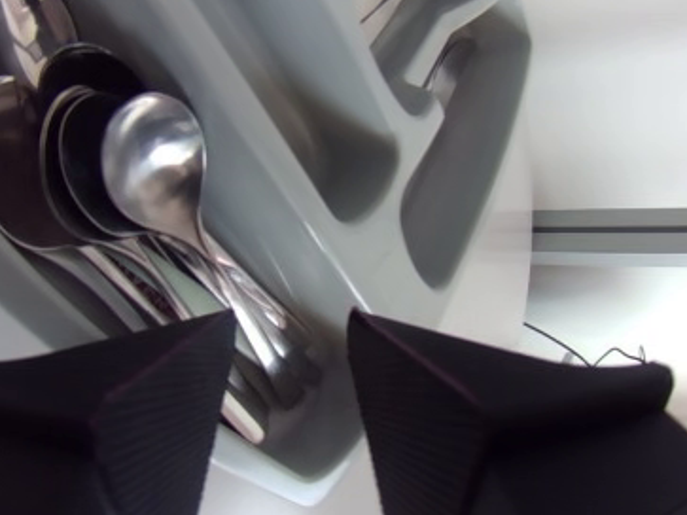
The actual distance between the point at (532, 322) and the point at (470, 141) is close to 990 millimetres.
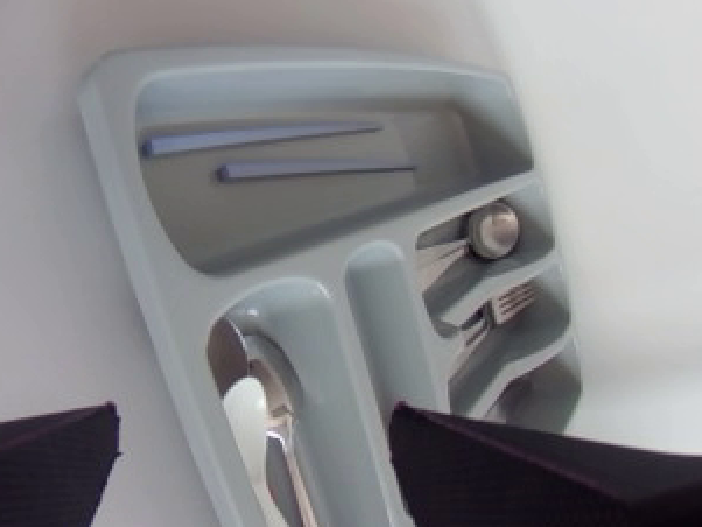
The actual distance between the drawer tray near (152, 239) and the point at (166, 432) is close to 75 millimetres.
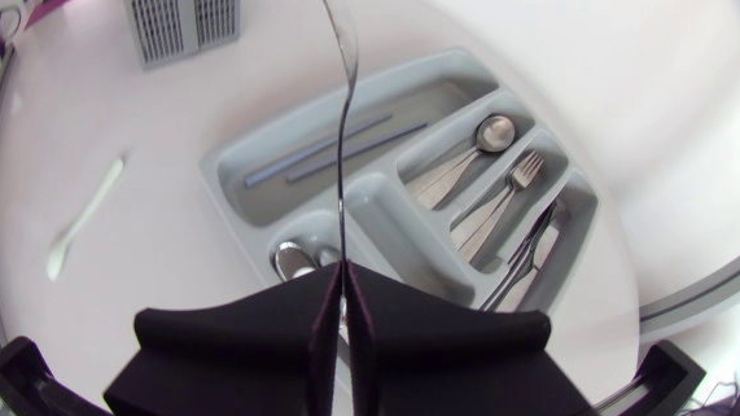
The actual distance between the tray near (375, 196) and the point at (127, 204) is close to 223 millimetres.
